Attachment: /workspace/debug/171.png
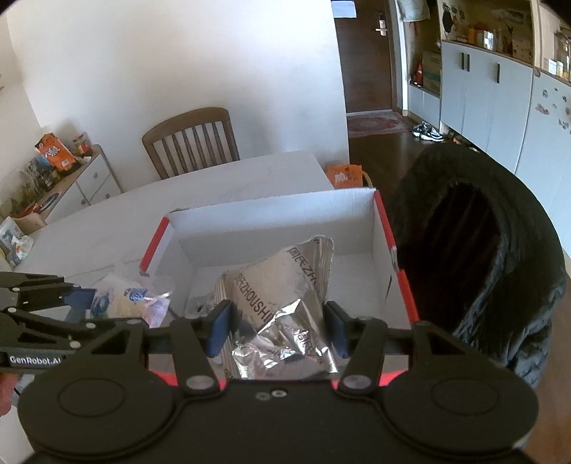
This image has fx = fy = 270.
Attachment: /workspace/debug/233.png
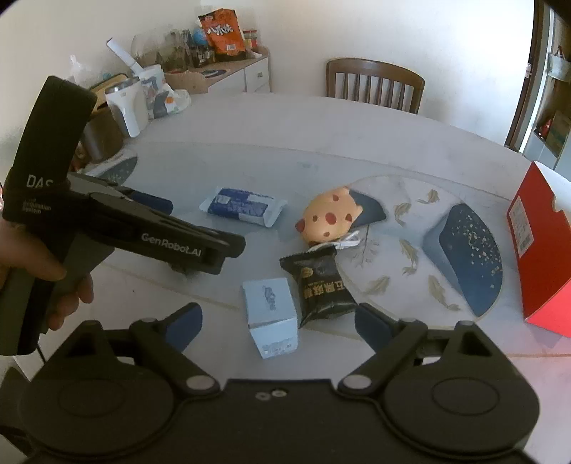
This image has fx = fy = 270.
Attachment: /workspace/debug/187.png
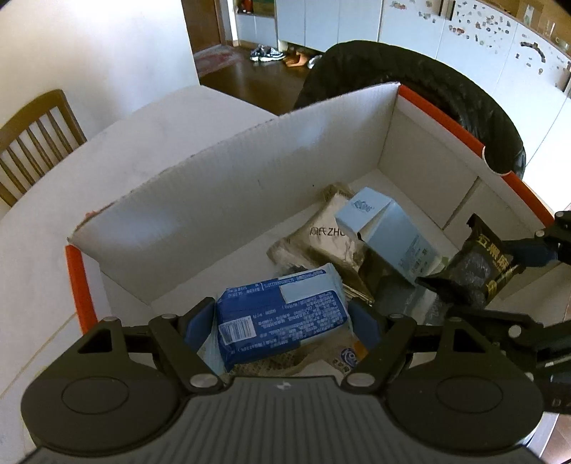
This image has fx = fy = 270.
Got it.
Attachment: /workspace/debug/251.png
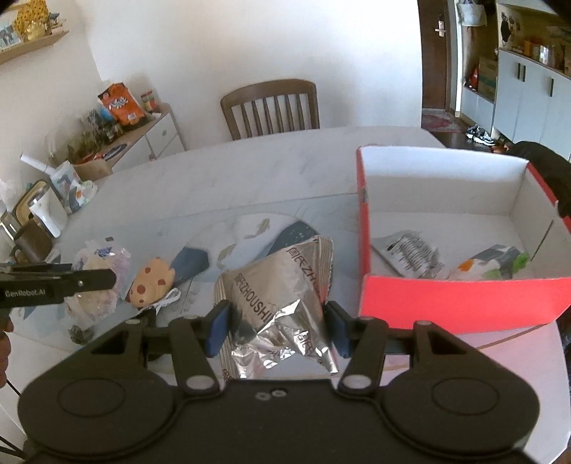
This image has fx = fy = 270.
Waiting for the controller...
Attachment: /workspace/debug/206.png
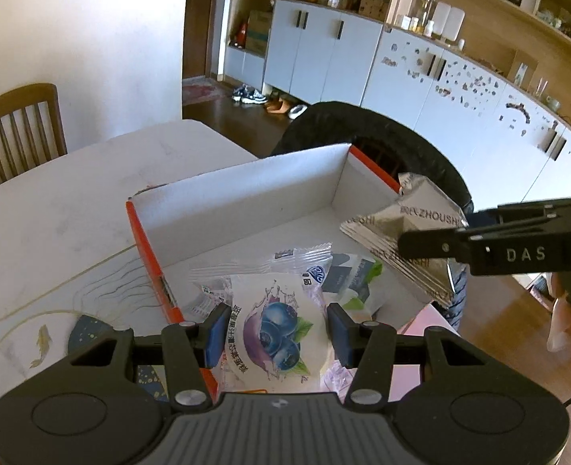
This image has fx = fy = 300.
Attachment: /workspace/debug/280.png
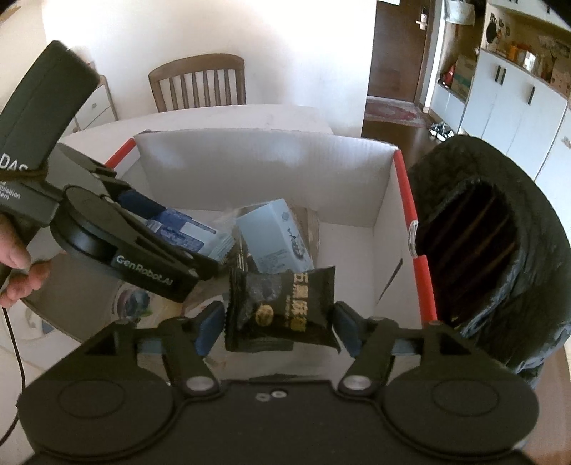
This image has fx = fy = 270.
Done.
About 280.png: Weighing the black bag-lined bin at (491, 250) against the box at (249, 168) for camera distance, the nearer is the box.
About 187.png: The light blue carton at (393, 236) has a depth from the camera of 15.1 centimetres.
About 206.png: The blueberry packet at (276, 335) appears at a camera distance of 12.7 centimetres.
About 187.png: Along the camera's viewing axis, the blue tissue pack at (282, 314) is 13.7 centimetres out.
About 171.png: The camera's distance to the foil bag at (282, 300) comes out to 12.4 centimetres.
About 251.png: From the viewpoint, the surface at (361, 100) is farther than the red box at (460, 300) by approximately 95.1 centimetres.
